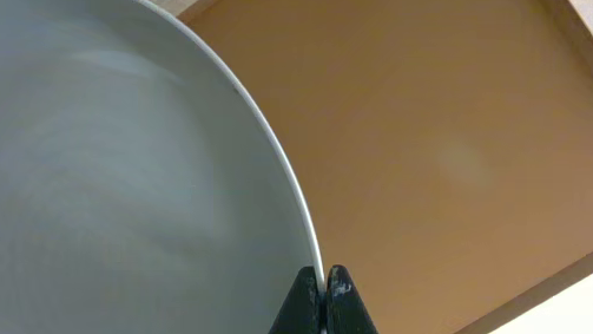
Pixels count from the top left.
Input: Please report the distance between the lens and point (333, 177). I need it in cm. Tell me briefly.
Output: Roughly 62.3 centimetres from the viewpoint.
Input: Depth to point (265, 50), please. I need it in cm. Tell me briefly.
Output: The depth is 62.0 centimetres.
Input: Any idea how far point (572, 208) is from point (391, 210), in cm? Tell me briefly.
Output: They're about 27.7 centimetres apart.
Input: Can you tell how far point (388, 18) is from the camera, in cm? Tell me briefly.
Output: Roughly 57.2 centimetres.
Input: how far point (454, 115) from point (505, 8)
I need it in cm. Tell me briefly.
Output: 17.4 centimetres
Input: How far off is point (454, 115) from whoever took this picture, in cm? Tell me briefly.
Output: 57.3 centimetres from the camera.
Input: Please tell me the depth of point (572, 208) as seen from the camera. I need it in cm. Tell me briefly.
Output: Point (572, 208) sits about 55.8 centimetres away.
Input: Quick check: how far is point (333, 177) from point (265, 50), in cm? Tell me briefly.
Output: 23.4 centimetres
